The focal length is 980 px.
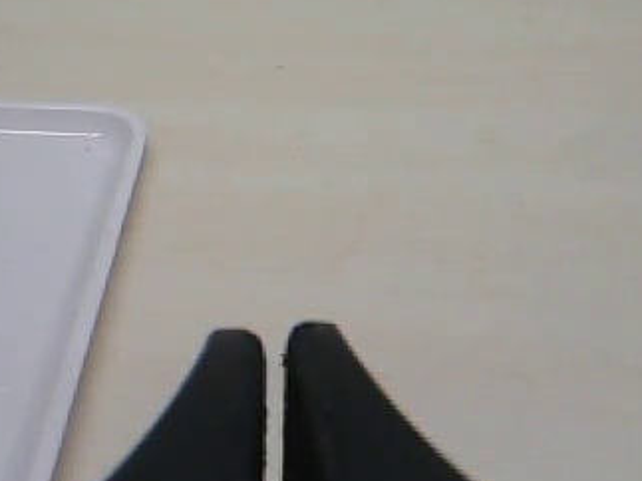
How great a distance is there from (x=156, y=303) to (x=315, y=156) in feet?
0.41

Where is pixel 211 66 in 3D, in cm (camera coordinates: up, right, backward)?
(9.6, -6.0, -53.4)

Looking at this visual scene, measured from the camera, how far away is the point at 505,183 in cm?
46.0

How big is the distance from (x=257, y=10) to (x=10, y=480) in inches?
13.73

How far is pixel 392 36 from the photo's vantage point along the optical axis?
569mm

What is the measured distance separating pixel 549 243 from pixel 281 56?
19.7 cm

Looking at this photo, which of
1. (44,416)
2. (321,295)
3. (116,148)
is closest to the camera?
(44,416)

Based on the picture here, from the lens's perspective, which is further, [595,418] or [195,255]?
[195,255]

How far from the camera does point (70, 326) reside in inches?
14.83

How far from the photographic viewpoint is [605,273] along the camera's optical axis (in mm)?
416

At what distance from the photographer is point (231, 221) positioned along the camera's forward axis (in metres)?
0.43

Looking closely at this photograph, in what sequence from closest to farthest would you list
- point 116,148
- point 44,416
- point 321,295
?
point 44,416
point 321,295
point 116,148

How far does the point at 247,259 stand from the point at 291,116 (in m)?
0.11

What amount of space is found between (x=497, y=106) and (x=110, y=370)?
0.26 m

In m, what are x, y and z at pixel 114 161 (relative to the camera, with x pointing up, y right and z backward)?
(0.037, -0.098, -0.459)

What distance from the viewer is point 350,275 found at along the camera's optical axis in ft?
1.34

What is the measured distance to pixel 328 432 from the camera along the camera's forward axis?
0.09 metres

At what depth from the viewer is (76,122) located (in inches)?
18.97

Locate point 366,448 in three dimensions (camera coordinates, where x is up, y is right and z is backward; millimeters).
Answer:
(-18, 4, -87)

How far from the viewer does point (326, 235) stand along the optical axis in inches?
16.77

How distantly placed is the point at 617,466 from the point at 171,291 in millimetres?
175

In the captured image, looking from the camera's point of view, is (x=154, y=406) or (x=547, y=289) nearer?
(x=154, y=406)

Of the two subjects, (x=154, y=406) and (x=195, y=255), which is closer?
(x=154, y=406)
